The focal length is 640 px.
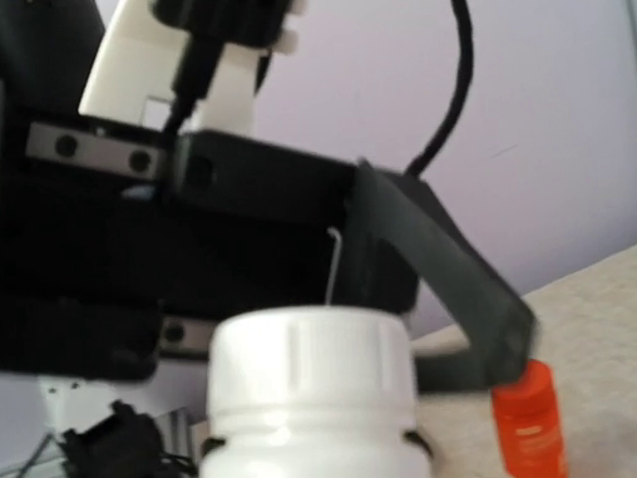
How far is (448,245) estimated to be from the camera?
0.446ft

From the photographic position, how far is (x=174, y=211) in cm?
16.5

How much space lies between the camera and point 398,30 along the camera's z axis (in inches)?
28.65

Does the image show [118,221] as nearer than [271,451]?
No

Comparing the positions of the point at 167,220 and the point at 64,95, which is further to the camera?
the point at 64,95

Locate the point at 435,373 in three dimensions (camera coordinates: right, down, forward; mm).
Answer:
(26, 29, 137)

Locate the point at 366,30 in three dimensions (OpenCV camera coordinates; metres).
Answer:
(0.056, -0.241, 0.719)

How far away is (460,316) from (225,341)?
0.201 feet

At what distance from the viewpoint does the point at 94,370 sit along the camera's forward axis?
15.2 cm

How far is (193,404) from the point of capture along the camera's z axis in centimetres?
79.7

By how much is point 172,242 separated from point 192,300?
17 millimetres

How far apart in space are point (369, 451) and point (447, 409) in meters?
0.598

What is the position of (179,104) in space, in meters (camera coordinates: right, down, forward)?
(-0.039, -0.037, 0.174)

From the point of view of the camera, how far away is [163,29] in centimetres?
16.7

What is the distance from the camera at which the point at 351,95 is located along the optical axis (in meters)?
0.736

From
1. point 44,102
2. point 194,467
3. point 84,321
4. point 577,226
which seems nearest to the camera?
point 84,321

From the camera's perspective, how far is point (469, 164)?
795 mm

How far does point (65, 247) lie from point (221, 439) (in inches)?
3.46

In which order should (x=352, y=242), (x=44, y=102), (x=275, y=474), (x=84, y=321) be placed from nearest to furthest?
(x=275, y=474)
(x=84, y=321)
(x=352, y=242)
(x=44, y=102)

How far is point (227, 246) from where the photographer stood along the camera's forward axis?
0.173m

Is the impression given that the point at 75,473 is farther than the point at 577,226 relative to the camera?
No

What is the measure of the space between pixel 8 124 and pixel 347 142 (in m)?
0.621

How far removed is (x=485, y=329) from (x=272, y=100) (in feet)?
2.055
